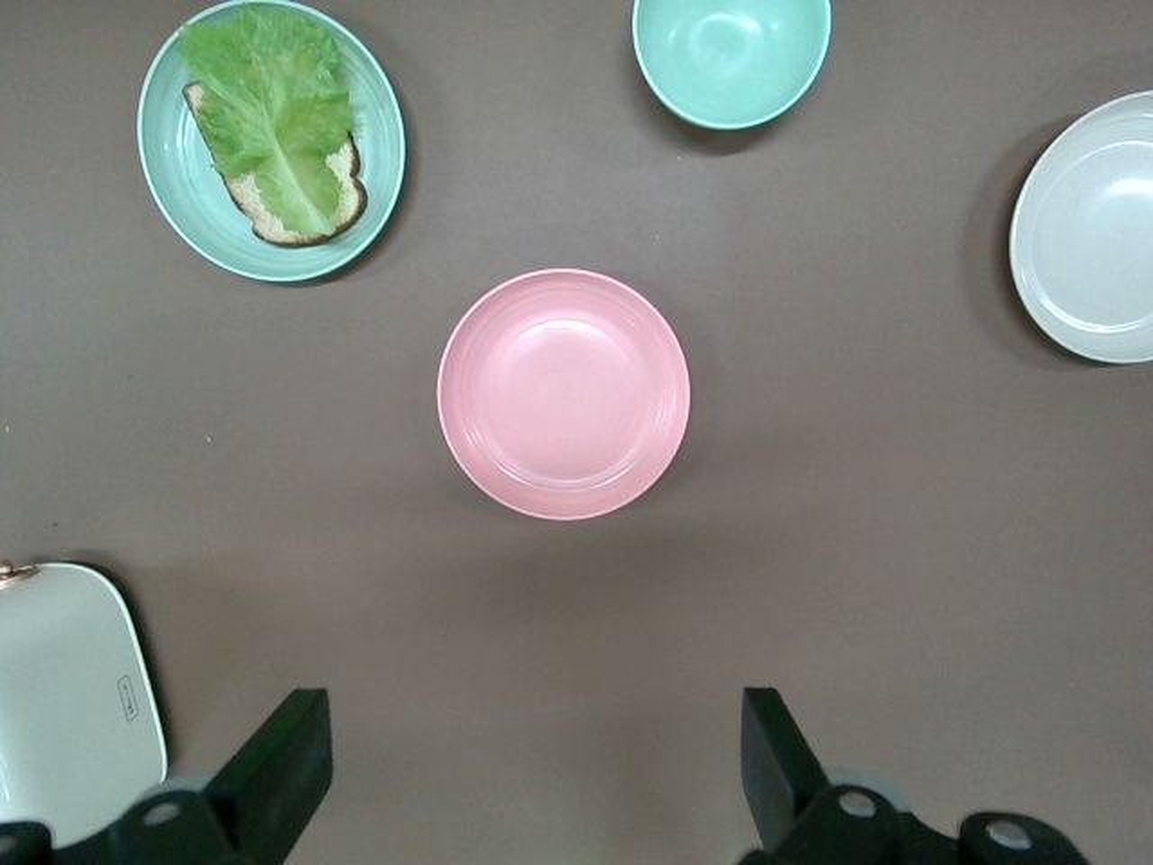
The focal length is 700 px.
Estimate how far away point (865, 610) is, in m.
0.59
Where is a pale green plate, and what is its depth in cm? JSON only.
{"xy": [163, 164], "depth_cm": 53.0}
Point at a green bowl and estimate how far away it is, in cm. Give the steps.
Location: (730, 60)
Opposite edges: (640, 65), (822, 65)
Apparent size = 822 - 640 = 182 px
True size ~ 12.6 cm
Depth = focal length * true size / apparent size = 700 * 12.6 / 182 = 48.5 cm
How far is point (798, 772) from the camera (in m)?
0.12
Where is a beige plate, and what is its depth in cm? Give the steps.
Location: (1089, 229)
Opposite edges: (1080, 116), (1080, 355)
Apparent size = 355 - 116 = 239 px
True size ~ 17.4 cm
Depth = focal length * true size / apparent size = 700 * 17.4 / 239 = 51.0 cm
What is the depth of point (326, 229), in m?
0.50
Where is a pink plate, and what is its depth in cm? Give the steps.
Location: (564, 391)
Opposite edges: (436, 394), (690, 394)
Apparent size = 690 - 436 = 254 px
True size ~ 20.0 cm
Depth = focal length * true size / apparent size = 700 * 20.0 / 254 = 55.1 cm
